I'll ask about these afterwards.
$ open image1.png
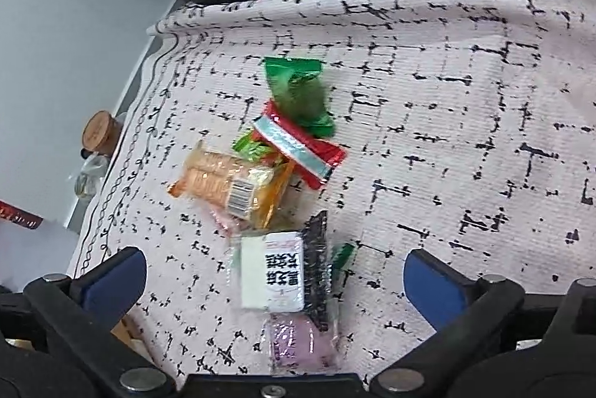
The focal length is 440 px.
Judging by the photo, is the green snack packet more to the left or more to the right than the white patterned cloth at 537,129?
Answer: Left.
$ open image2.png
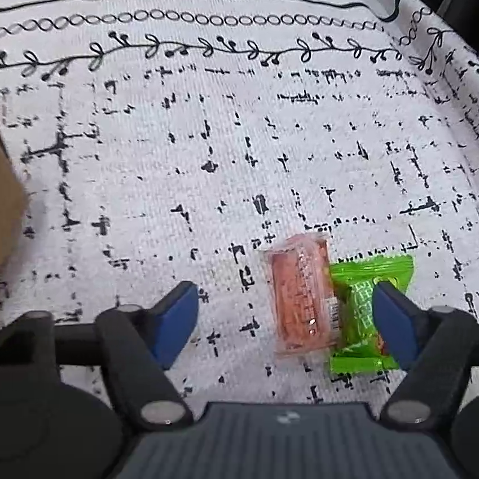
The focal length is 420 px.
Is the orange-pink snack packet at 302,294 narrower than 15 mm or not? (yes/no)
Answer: No.
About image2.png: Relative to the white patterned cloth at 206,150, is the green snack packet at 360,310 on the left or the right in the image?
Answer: Right.
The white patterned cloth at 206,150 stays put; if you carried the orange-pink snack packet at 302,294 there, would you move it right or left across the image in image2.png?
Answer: Left.
